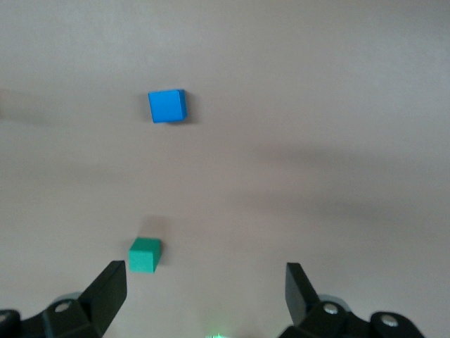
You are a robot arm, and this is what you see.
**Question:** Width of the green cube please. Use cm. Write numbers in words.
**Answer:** Six centimetres.

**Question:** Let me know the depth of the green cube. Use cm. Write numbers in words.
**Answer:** Fifty-two centimetres.

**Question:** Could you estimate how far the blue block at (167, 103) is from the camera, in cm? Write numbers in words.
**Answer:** Forty-three centimetres.

